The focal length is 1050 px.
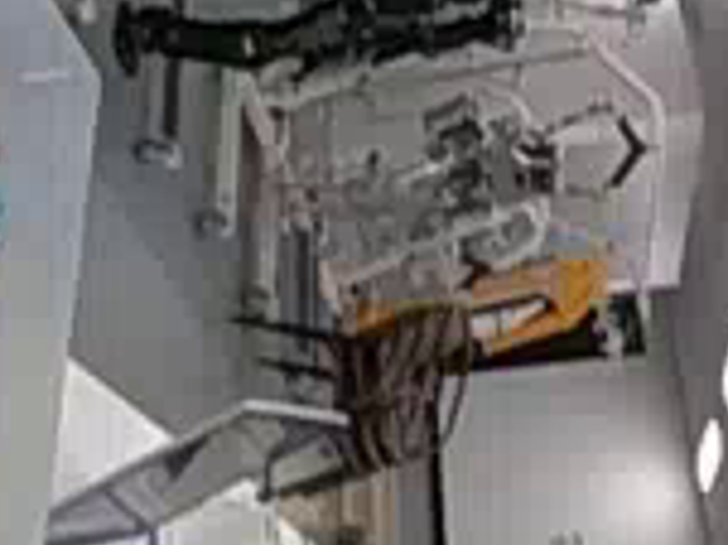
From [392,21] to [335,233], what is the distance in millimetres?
1944

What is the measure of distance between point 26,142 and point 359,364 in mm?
3635

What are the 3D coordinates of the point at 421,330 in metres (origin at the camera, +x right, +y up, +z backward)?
(0.237, -0.223, -4.114)

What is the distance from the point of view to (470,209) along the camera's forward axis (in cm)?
453.5

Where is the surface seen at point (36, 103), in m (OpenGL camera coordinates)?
(-0.162, 0.086, -0.560)

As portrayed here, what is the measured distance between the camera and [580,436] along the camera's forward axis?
824.4 cm

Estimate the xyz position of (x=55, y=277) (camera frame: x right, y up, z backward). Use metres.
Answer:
(-0.139, -0.001, -0.515)

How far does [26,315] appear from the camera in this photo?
0.508 meters

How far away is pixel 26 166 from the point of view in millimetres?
544

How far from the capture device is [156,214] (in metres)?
3.472

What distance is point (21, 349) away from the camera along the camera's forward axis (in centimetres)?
50.1

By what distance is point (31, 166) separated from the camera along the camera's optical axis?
54.3cm

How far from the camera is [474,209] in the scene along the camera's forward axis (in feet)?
14.853

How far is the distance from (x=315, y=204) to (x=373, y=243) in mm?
375

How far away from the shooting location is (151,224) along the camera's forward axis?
3.437m
